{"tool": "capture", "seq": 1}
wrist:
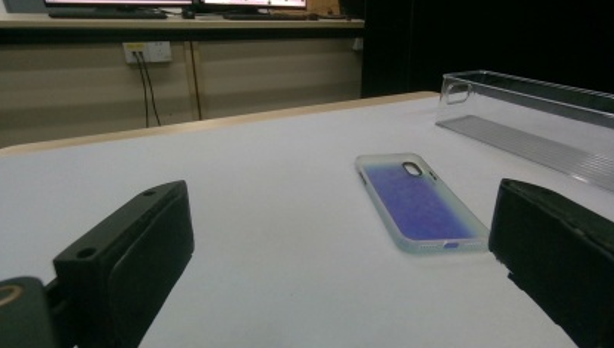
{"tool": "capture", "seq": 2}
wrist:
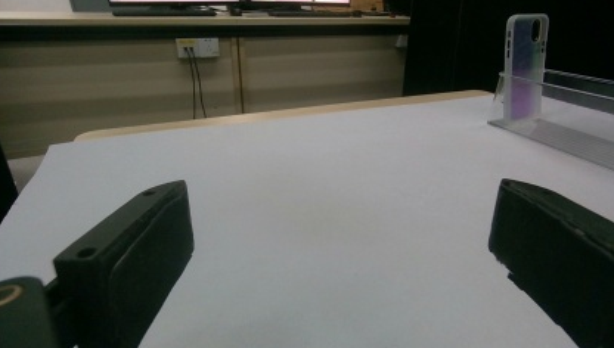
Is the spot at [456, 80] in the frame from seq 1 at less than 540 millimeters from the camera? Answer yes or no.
yes

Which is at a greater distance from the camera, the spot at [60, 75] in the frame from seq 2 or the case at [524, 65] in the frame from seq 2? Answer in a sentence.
The spot at [60, 75] in the frame from seq 2 is the more distant one.

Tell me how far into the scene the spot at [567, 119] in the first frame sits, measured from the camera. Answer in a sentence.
That's 330 millimeters.

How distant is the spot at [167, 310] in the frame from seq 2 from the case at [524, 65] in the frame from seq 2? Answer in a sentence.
It comes to 509 millimeters.

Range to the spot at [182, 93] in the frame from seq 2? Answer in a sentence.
The spot at [182, 93] in the frame from seq 2 sits about 1398 millimeters away.

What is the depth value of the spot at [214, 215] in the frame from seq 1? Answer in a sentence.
I'd say 265 millimeters.

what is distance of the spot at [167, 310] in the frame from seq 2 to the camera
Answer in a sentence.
It's roughly 187 millimeters from the lens.

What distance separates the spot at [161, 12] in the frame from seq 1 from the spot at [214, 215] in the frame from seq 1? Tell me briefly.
Looks like 1633 millimeters.

